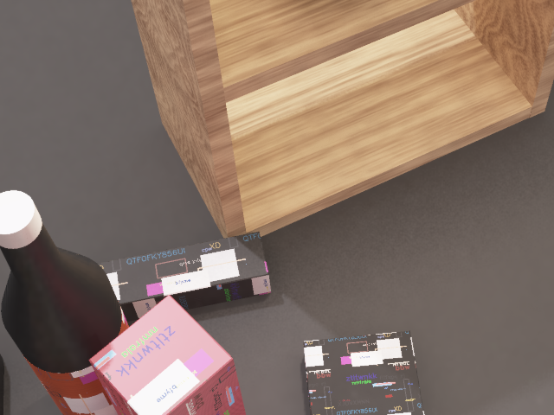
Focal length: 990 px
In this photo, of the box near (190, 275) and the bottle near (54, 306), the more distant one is the box.
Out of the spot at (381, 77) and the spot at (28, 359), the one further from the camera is the spot at (381, 77).
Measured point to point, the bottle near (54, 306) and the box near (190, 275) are 9.0 in apart.
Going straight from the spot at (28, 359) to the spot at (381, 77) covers 18.4 in.
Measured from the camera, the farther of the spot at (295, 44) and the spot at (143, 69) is the spot at (143, 69).
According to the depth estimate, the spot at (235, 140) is 37.4 in from the camera.
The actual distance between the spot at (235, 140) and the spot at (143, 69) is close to 5.8 in.
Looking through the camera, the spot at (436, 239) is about 35.5 in away.
